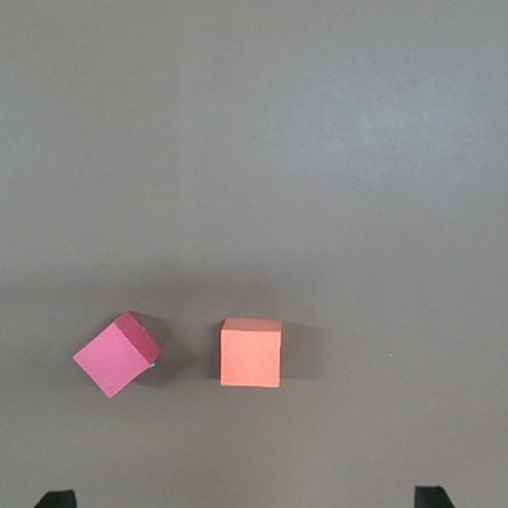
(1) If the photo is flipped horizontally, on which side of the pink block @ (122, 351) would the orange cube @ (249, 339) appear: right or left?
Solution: left
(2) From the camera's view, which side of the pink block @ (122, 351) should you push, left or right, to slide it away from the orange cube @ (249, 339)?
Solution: right
